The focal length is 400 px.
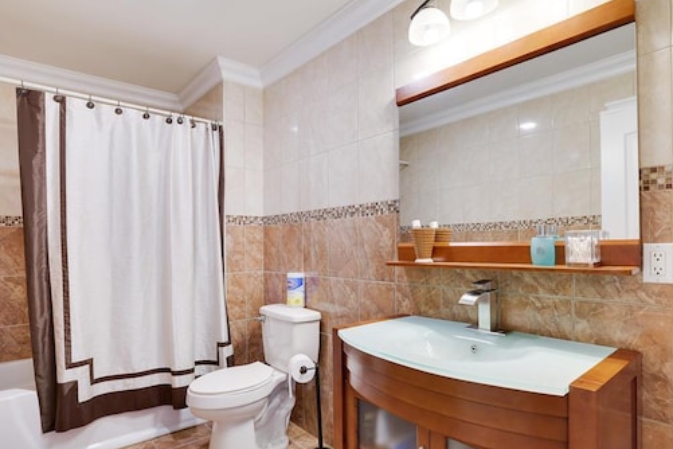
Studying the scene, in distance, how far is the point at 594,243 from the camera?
1193 mm

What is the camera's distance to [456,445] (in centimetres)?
114

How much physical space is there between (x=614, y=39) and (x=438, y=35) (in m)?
0.62

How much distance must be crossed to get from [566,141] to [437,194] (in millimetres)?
512

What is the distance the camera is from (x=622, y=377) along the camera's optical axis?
1.04 metres

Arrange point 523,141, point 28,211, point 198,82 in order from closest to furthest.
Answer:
point 523,141
point 28,211
point 198,82

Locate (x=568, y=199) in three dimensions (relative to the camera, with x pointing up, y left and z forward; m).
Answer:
(0.08, -0.76, 1.32)

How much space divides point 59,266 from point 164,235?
0.53 metres

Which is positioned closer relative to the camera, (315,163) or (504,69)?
(504,69)

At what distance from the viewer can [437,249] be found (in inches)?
64.4

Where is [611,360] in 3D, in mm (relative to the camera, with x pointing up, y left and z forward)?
(-374, -752, 1083)

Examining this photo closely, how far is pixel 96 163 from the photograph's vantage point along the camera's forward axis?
215 cm

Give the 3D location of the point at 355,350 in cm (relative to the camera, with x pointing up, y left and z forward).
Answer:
(-45, -7, 140)

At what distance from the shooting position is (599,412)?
2.93 feet

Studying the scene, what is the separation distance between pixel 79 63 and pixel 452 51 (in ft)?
7.73

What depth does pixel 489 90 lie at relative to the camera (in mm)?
1533

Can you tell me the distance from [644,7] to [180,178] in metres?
2.19

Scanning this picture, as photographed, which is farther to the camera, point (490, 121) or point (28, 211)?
point (28, 211)

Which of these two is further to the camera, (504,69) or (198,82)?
(198,82)

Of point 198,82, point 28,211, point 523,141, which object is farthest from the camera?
point 198,82

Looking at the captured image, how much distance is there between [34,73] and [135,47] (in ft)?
2.65

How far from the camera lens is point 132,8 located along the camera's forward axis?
2048 millimetres

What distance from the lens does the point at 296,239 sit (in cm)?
250
